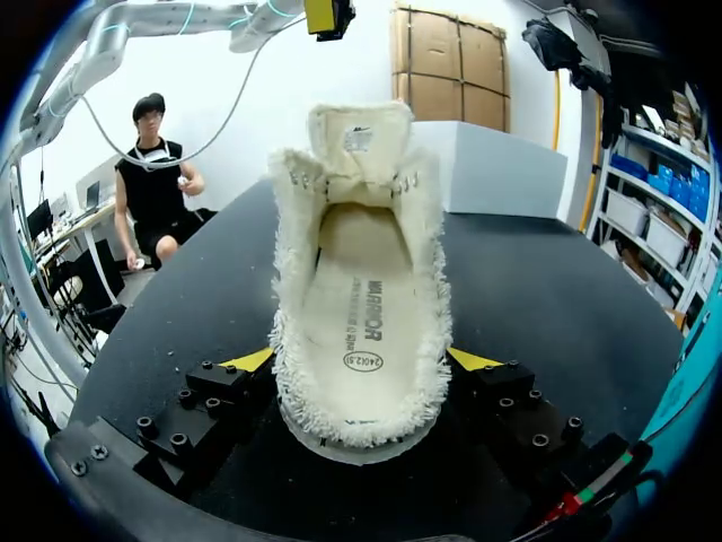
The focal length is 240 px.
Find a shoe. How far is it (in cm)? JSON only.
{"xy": [362, 332], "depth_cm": 11.5}
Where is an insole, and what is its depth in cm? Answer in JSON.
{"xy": [359, 307], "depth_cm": 12.9}
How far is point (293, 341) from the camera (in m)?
0.080
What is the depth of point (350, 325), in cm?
11.9
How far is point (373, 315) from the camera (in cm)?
12.4
